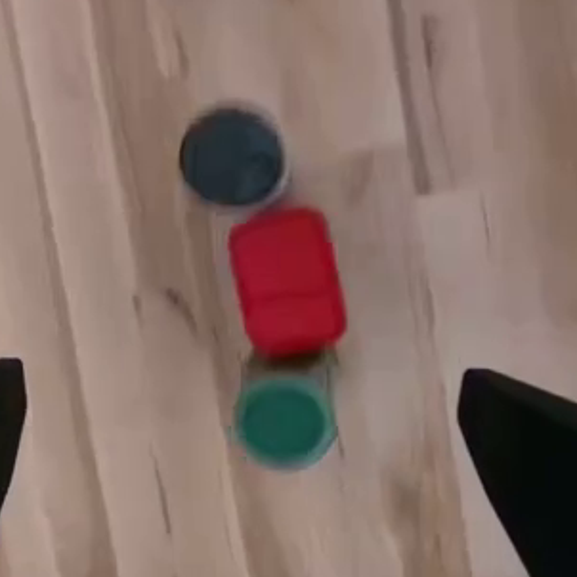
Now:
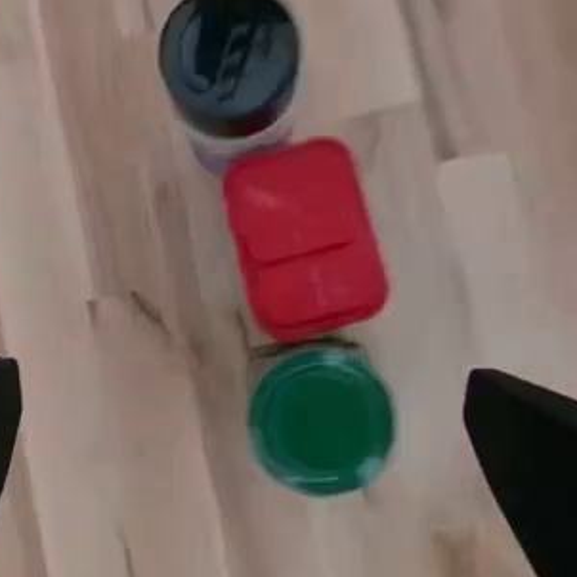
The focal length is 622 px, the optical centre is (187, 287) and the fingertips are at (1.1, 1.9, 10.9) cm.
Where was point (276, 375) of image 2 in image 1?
[253, 388]
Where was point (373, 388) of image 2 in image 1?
[325, 397]
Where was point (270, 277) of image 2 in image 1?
[258, 310]
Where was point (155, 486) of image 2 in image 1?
[182, 433]
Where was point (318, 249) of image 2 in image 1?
[294, 293]
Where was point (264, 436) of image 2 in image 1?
[244, 428]
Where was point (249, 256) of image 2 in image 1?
[244, 294]
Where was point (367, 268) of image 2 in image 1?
[331, 309]
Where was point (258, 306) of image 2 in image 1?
[250, 328]
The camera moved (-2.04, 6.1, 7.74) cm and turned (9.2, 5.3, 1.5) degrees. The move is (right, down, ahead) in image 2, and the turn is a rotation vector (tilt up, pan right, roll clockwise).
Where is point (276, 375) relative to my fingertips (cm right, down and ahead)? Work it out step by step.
Same point in image 1: (253, 388)
Lens distortion: small
Without the rotation = (253, 388) rotated by (-9.2, -5.3, -1.5) degrees = (201, 492)
Disparity in y = 492 - 375 = 117 px
Pixels from centre = 492 - 287 = 205 px
Depth = (focal length · move down - pixels from centre · move ahead) / disparity = (622 · 6.1 - 205 · 7.74) / 117 = (3794.2 - 1586.7) / 117 = 2207.5 / 117 = 18.9 cm
Right of the camera = (x - centre x) · depth / focal length = (276 - 187) · 18.9 / 622 = 2.7 cm
Down from the camera = (y - centre y) · depth / focal length = (375 - 287) · 18.9 / 622 = 2.7 cm
From the fingertips = (right, down, depth) - fingertips = (2.7, 2.7, 18.9) - (1.1, 1.9, 10.9) = (1.6, 0.8, 8.0) cm
Would closing now pinch that exact spot? no
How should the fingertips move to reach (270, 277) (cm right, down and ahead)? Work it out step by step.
Same point in image 1: (258, 310)
Lens distortion: small
Without the rotation = (258, 310) rotated by (-9.2, -5.3, -1.5) degrees = (203, 410)
Disparity in y = 410 - 277 = 133 px
Pixels from centre = 410 - 287 = 123 px
Depth = (focal length · move down - pixels from centre · move ahead) / disparity = (622 · 6.1 - 123 · 7.74) / 133 = (3794.2 - 952.02) / 133 = 2842.18 / 133 = 21.4 cm
Right of the camera = (x - centre x) · depth / focal length = (270 - 187) · 21.4 / 622 = 2.9 cm
Down from the camera = (y - centre y) · depth / focal length = (277 - 287) · 21.4 / 622 = -0.3 cm
From the fingertips = (right, down, depth) - fingertips = (2.9, -0.3, 21.4) - (1.1, 1.9, 10.9) = (1.8, -2.2, 10.5) cm
Would closing now pinch that exact spot? no
